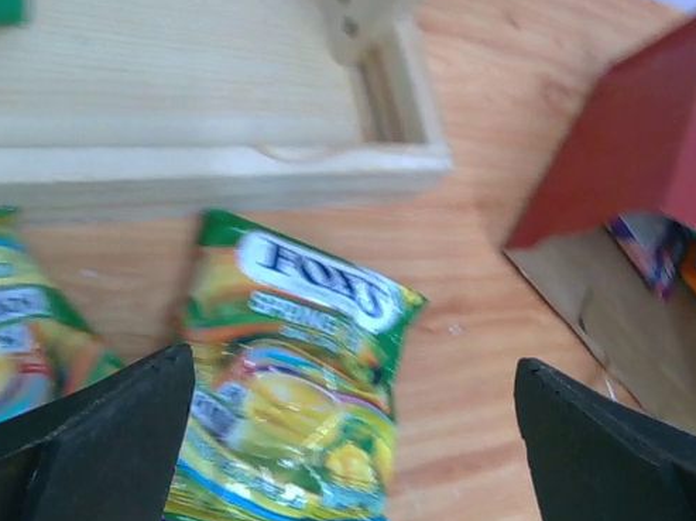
Operator: Taking horizontal pixel position as a number rising toward the right, does the yellow-green packet seen at (x=297, y=374) score lower than the purplish packet seen at (x=643, y=240)?
Robot: Yes
Operator: Once the photo is flipped top to bottom, which side of the frame holds the purplish packet seen at (x=643, y=240), left or right?
Robot: Right
Operator: In top-left-origin pixel coordinates, is the y of the purplish packet seen at (x=643, y=240) minus the y of the yellow-green packet seen at (x=297, y=374) negative or positive?
Robot: Negative
